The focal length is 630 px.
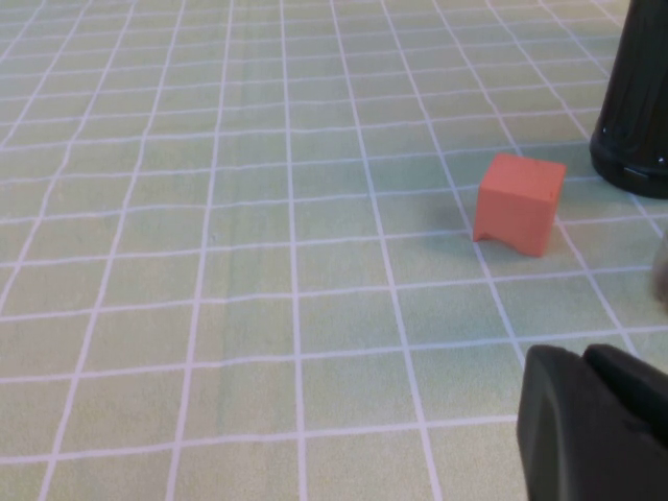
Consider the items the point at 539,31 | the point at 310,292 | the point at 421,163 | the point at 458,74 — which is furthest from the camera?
the point at 539,31

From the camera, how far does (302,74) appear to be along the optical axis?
0.491 m

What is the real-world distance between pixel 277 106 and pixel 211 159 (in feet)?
0.253

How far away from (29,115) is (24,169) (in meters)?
0.075

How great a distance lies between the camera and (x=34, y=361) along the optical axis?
285 mm

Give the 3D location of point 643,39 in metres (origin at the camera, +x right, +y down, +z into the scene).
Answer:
(0.154, -0.108, 0.312)

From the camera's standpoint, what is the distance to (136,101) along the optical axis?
468 mm

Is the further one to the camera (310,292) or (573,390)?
(310,292)

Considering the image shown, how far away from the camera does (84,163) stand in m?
0.406

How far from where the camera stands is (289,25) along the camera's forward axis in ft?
1.858

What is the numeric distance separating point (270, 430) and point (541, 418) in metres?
0.166

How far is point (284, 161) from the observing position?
399mm

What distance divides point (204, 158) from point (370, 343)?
188mm

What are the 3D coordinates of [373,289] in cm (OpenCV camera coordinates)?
(2.1, 1.5, 30.9)

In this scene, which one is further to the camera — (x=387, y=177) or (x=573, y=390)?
(x=387, y=177)

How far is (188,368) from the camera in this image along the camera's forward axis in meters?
0.278

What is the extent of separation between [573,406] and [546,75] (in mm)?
428

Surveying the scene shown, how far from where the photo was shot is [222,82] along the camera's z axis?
0.486m

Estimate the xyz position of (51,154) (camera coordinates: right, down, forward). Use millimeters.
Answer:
(-182, -68, 416)

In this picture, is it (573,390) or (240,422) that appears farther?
(240,422)

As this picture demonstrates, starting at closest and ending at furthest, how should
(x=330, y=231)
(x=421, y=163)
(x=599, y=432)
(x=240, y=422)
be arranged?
1. (x=599, y=432)
2. (x=240, y=422)
3. (x=330, y=231)
4. (x=421, y=163)

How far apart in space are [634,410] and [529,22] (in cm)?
52.5

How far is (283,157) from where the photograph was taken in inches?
15.84
